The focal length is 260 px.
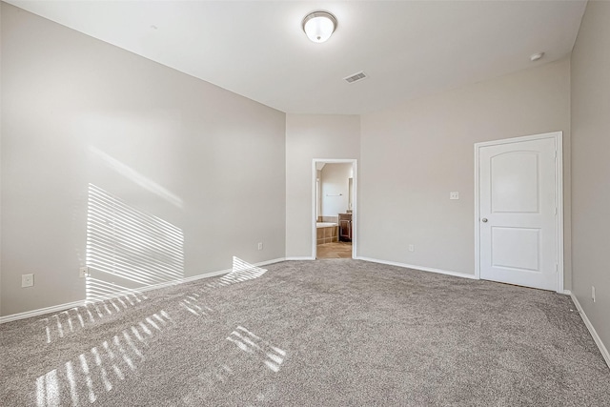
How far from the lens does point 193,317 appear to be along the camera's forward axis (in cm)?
243

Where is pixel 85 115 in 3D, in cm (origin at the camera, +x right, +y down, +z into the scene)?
(-232, -93, 276)

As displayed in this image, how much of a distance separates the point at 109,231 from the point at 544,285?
5195 mm

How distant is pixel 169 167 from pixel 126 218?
814mm

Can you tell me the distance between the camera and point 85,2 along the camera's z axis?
2344 mm

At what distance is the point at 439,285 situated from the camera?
344 cm

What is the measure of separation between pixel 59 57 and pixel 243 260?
3.28 m

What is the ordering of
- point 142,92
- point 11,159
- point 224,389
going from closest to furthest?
point 224,389 → point 11,159 → point 142,92

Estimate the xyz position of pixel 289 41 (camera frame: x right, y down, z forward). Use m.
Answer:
(-0.17, -1.76, 2.83)

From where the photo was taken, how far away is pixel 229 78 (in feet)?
12.2

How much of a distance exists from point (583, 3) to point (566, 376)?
3.00 meters

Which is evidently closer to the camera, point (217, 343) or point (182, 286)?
point (217, 343)

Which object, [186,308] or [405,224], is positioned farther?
[405,224]

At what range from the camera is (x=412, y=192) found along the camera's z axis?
176 inches

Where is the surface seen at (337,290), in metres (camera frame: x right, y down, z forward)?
(0.41, 1.08, 3.25)

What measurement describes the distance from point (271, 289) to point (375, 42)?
10.2 feet

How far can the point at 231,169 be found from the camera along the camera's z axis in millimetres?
4176

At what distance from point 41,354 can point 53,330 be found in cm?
43

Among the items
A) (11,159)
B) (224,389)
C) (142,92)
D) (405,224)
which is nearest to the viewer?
(224,389)

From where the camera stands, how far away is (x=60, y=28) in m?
2.62

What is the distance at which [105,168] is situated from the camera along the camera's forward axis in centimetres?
289

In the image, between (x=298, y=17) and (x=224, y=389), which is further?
(x=298, y=17)

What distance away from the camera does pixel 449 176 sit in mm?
4055
